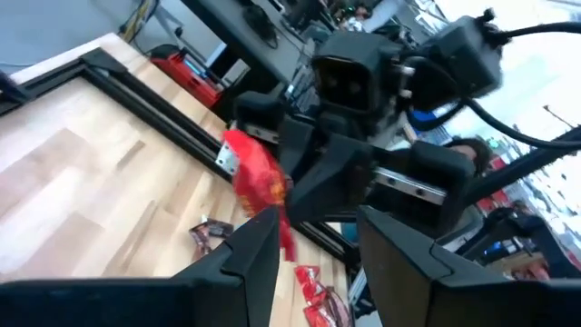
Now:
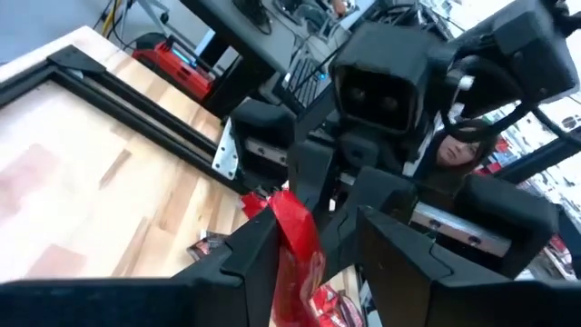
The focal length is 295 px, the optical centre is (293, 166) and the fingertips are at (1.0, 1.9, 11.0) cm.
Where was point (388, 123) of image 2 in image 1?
[355, 105]
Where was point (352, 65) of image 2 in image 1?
[327, 57]
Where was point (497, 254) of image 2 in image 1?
[437, 203]
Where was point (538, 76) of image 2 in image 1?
[469, 74]
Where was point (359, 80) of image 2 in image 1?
[333, 71]
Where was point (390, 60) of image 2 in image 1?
[353, 53]
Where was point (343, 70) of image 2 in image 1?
[322, 64]
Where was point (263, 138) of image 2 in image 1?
[260, 123]
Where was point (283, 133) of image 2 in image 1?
[276, 118]
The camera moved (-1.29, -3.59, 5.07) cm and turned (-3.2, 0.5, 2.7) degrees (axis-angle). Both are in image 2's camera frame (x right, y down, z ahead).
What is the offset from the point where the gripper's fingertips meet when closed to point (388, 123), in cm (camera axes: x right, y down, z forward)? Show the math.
Same point in image 1: (355, 105)
Lens distortion: small
Without the rotation = (355, 105) rotated by (3.2, -0.5, -2.7) degrees = (350, 85)
Shift in x = 350 - 388 = -38 px
Pixels from centre = 350 - 293 = 57 px
Depth = (focal length · move right - pixels from centre · move ahead) / shift = (295 · (-1.29) - 57 · 5.07) / (-38) = (-380.55 - 288.99) / (-38) = -669.54 / (-38) = 17.6 cm
Right of the camera = (x - centre x) · depth / focal length = (388 - 293) · 17.6 / 295 = 5.7 cm
Down from the camera = (y - centre y) · depth / focal length = (123 - 166) · 17.6 / 295 = -2.6 cm
From the fingertips = (right, down, depth) - fingertips = (5.7, -2.6, 17.6) - (1.0, 1.9, 11.0) = (4.7, -4.5, 6.6) cm
Between the fingers? no
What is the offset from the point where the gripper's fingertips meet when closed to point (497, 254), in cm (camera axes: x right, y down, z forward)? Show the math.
Same point in image 1: (437, 203)
Lens distortion: small
Without the rotation = (437, 203) rotated by (3.2, -0.5, -2.7) degrees = (434, 180)
Shift in y = 180 - 254 = -74 px
Pixels from centre = 180 - 166 = 14 px
Depth = (focal length · move down - pixels from centre · move ahead) / shift = (295 · (-3.59) - 14 · 5.07) / (-74) = (-1059.05 - 70.98) / (-74) = -1130.03 / (-74) = 15.3 cm
Right of the camera ≈ 10.8 cm
Down from the camera ≈ 4.6 cm
From the fingertips = (right, down, depth) - fingertips = (10.8, 4.6, 15.3) - (1.0, 1.9, 11.0) = (9.8, 2.7, 4.3) cm
Between the fingers? no
